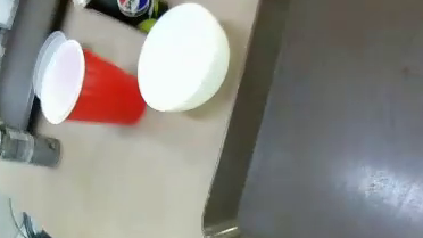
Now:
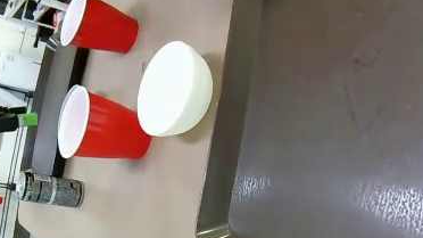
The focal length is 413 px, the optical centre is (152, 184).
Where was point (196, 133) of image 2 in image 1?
[203, 110]
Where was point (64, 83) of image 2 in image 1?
[40, 26]
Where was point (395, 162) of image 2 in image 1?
out of view
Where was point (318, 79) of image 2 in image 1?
[359, 81]
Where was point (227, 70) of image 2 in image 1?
[253, 50]
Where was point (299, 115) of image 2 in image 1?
[333, 116]
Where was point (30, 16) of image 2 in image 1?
out of view
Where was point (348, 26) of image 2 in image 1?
[399, 31]
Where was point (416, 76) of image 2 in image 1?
out of view
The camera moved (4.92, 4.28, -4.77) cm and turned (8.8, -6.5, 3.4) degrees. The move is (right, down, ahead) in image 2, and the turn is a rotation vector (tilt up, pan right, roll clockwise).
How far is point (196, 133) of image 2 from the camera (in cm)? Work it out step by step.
In image 1: (203, 110)
Lens distortion: small
Without the rotation = (203, 110) rotated by (-8.8, 6.5, -3.4) degrees = (248, 169)
Shift in x = 248 - 196 = 52 px
Pixels from centre = 248 - 152 = 96 px
Depth = (focal length · move right - pixels from centre · move ahead) / shift = (413 · 4.92 - 96 · (-4.77)) / 52 = (2031.96 - (-457.92)) / 52 = 2489.88 / 52 = 47.9 cm
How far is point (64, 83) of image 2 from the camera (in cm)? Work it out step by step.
In image 1: (40, 26)
Lens distortion: too large to triangulate
Depth ≈ 85.3 cm
